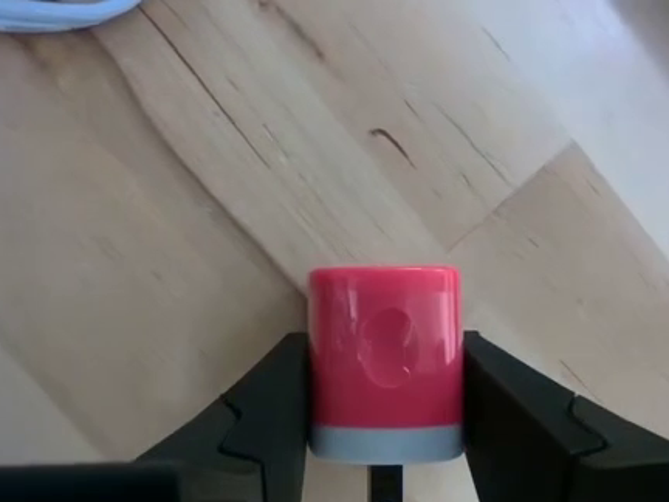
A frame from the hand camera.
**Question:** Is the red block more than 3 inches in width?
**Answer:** No.

